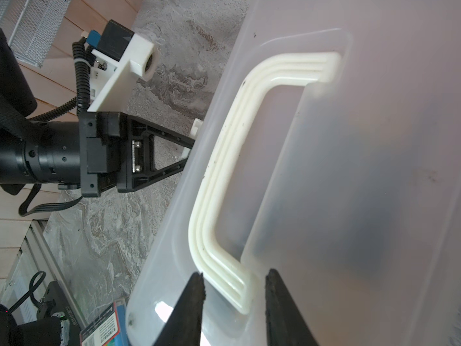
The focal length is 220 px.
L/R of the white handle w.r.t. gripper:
right
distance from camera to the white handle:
123 mm
